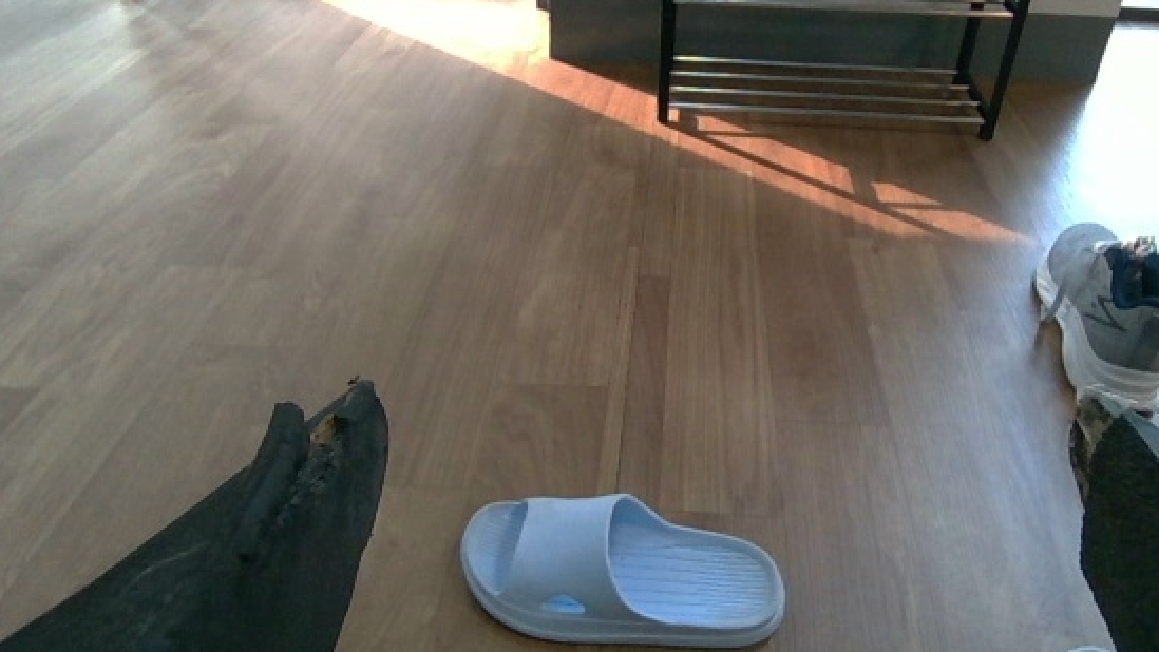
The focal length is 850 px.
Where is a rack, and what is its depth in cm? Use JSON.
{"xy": [704, 85], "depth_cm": 138.5}
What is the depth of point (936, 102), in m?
1.339
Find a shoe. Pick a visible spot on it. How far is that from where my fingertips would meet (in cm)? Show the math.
Where the fingertips would meet: pixel (719, 412), depth ~ 10.2 cm
Shoe: pixel (1098, 281), depth ~ 81.6 cm
Ahead = object depth - fingertip depth = 81.6 - 10.2 = 71.4 cm
Right of the fingertips ~ 43.2 cm
Down from the fingertips ~ 2.5 cm
Distance = sqrt(ahead**2 + right**2 + down**2) = sqrt(71.4**2 + 43.2**2 + 2.5**2) = 83.5 cm
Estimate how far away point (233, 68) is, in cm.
142.5
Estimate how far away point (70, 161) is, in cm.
117.0
